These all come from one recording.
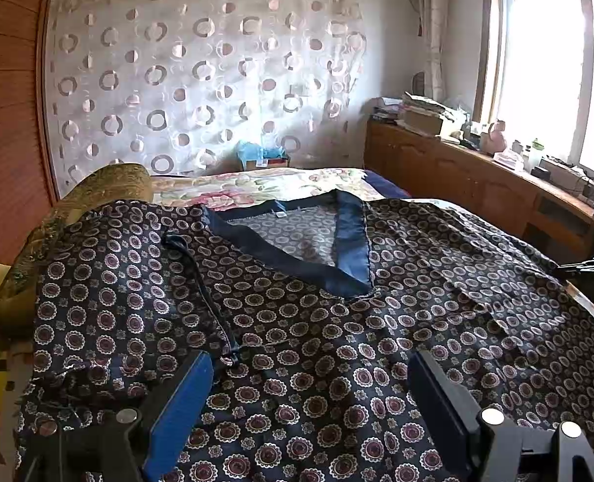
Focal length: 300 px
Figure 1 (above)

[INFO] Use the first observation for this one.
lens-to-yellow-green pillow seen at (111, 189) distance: 34.7 cm
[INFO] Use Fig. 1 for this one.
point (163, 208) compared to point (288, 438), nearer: point (288, 438)
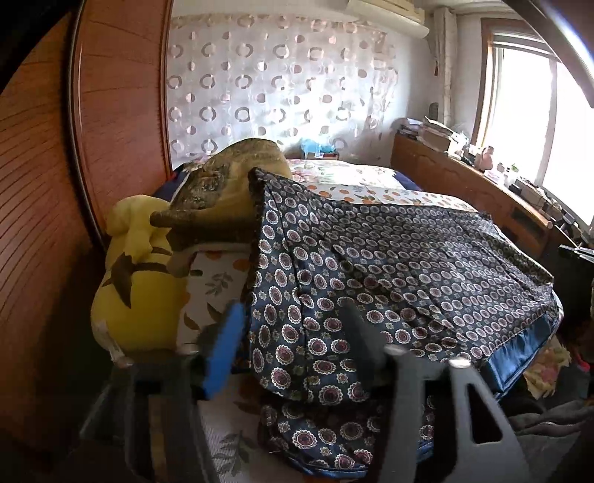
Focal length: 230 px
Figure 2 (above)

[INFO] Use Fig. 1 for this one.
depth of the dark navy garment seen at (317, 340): 22.4 cm
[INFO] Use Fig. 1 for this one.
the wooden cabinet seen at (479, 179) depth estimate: 149.2 cm
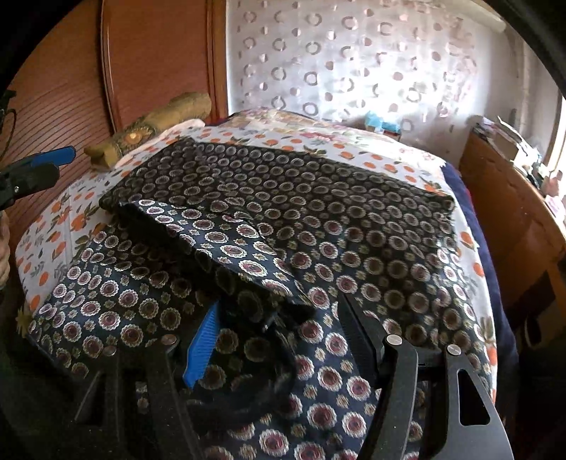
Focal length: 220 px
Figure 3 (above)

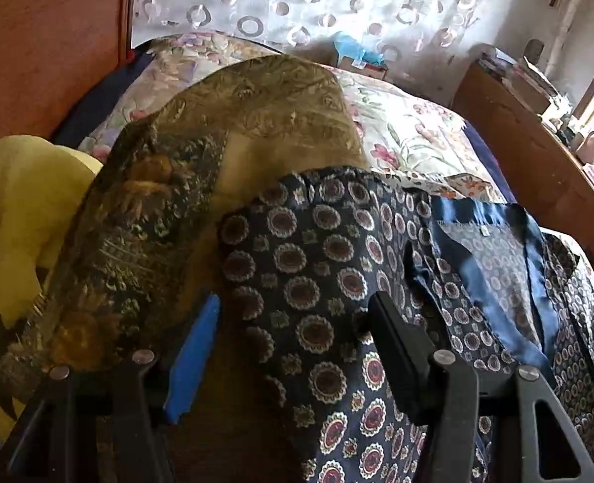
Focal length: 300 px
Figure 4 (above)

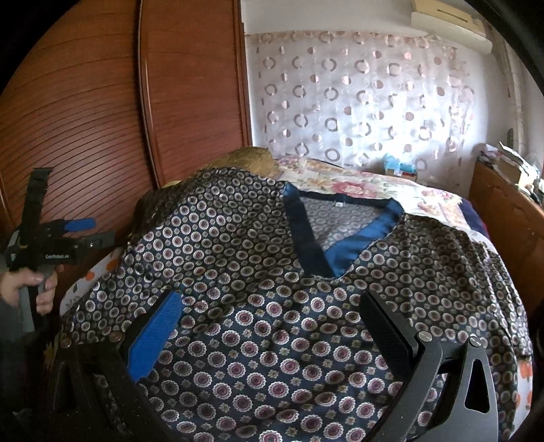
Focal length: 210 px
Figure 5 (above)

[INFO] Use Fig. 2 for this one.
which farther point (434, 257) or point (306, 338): point (434, 257)
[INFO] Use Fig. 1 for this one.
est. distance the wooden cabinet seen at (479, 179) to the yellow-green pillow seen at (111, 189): 173.5 cm
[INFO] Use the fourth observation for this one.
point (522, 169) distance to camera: 142.2 cm
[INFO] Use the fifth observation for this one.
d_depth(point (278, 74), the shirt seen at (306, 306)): 149.9 cm
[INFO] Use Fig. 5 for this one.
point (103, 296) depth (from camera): 20.0 cm
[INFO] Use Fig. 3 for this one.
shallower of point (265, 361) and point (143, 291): point (265, 361)
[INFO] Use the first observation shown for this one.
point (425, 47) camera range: 191.4 cm
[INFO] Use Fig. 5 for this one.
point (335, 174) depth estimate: 124.2 cm
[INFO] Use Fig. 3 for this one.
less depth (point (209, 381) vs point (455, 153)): point (209, 381)
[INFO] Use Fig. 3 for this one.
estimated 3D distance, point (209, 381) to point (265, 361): 3.7 cm
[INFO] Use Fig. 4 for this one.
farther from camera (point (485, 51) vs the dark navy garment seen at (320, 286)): point (485, 51)
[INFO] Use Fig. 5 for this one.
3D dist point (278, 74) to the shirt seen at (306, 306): 226.4 cm
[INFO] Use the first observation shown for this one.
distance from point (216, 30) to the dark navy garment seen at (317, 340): 210.8 cm
